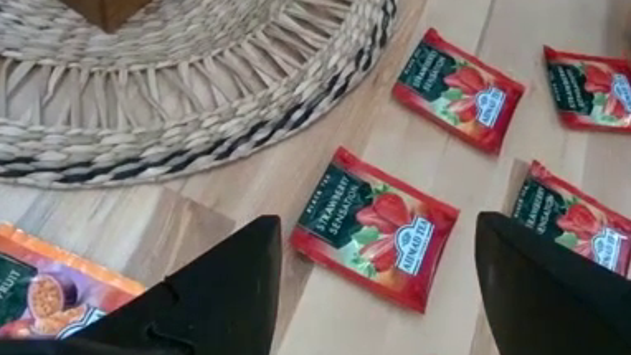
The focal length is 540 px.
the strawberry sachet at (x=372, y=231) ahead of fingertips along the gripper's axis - 14.9 centimetres
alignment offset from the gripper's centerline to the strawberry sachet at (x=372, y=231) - right: 1.0 centimetres / down: 8.1 centimetres
